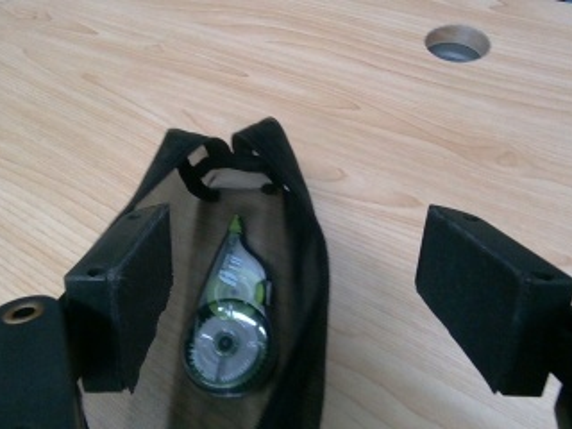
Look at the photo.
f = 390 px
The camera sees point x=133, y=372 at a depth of 7.4 cm.
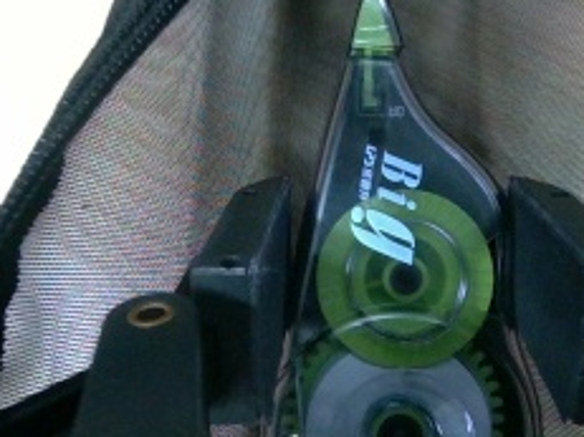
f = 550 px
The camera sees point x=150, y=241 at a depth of 14.1 cm.
